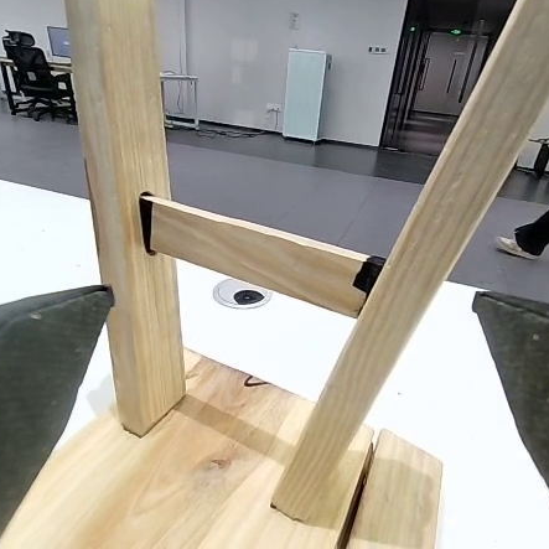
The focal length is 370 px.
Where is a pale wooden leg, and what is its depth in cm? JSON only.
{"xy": [109, 0], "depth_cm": 14.7}
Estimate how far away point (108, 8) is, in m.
0.147
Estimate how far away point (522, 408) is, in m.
0.076
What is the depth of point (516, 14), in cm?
9.2
